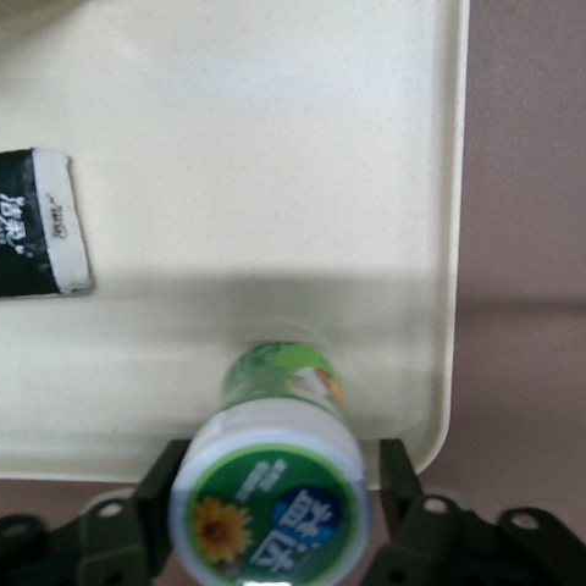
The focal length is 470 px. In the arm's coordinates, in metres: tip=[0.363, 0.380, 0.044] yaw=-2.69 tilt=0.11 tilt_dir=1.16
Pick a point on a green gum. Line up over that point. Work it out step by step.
Green gum: at (278, 490)
Spot straight below the gripper: (289, 455)
Gap right in the picture ≈ 0.003 m
Gap up in the picture ≈ 0.011 m (measured in the arm's xy plane; from this camera angle, the point appears below the landing spot)
Picture right, in the arm's axes = (cos(yaw), sin(yaw)) = (cos(-2.69), sin(-2.69)) = (-0.900, -0.436)
Picture up, in the arm's axes = (-sin(yaw), cos(yaw)) = (0.436, -0.900)
Move = gap right × picture right + gap up × picture up = 0.003 × (-0.900, -0.436) + 0.011 × (0.436, -0.900) = (0.002, -0.011) m
Target = tip + move = (0.363, 0.380) + (0.002, -0.011) = (0.365, 0.369) m
Distance to move = √(0.002² + (-0.011)²) = 0.011 m
Lined up before moving (within 0.02 m)? 0.011 < 0.02, so yes
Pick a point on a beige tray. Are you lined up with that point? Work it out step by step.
Beige tray: at (291, 160)
Spot straight below the gripper: (289, 455)
Gap right in the picture ≈ -0.004 m
Gap up in the picture ≈ 0.097 m
Picture right, in the arm's axes = (cos(yaw), sin(yaw)) = (cos(-2.69), sin(-2.69)) = (-0.900, -0.436)
Picture up, in the arm's axes = (-sin(yaw), cos(yaw)) = (0.436, -0.900)
Move = gap right × picture right + gap up × picture up = -0.004 × (-0.900, -0.436) + 0.097 × (0.436, -0.900) = (0.046, -0.086) m
Target = tip + move = (0.363, 0.380) + (0.046, -0.086) = (0.409, 0.294) m
Distance to move = √(0.046² + (-0.086)²) = 0.098 m
Lined up (within 0.02 m)? 0.098 ≥ 0.02, so no
